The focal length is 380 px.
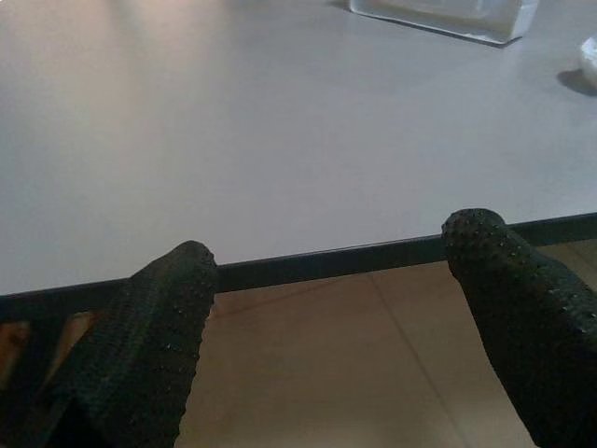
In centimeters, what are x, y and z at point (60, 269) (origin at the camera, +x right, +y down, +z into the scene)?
(-8.9, 1.6, 13.9)

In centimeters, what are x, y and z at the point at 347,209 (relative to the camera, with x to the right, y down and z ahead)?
(1.9, -0.6, 14.9)

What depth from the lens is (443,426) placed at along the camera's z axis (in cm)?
74.0

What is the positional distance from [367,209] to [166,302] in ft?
0.315

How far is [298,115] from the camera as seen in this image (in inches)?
7.91

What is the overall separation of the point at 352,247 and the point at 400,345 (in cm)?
76.7

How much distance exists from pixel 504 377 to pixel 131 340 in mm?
70

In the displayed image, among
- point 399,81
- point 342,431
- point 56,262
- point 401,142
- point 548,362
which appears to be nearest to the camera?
point 548,362

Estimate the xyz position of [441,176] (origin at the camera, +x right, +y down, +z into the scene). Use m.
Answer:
(0.060, -0.021, 0.159)

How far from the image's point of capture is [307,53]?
10.29 inches

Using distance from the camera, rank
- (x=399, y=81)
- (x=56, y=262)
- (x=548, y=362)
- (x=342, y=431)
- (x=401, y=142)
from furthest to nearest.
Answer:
(x=342, y=431) → (x=399, y=81) → (x=401, y=142) → (x=56, y=262) → (x=548, y=362)

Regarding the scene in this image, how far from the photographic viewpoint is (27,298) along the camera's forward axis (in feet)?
0.437

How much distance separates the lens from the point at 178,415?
7.2 cm

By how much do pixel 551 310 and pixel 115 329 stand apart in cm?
7.2

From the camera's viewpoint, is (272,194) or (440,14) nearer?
(272,194)

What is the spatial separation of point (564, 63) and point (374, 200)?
0.581 ft

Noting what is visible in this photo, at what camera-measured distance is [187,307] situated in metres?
0.080

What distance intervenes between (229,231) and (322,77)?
0.134 m

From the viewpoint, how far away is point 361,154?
17.4cm

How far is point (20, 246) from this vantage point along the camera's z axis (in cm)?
14.8

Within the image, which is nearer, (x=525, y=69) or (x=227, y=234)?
(x=227, y=234)

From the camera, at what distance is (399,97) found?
0.210 meters
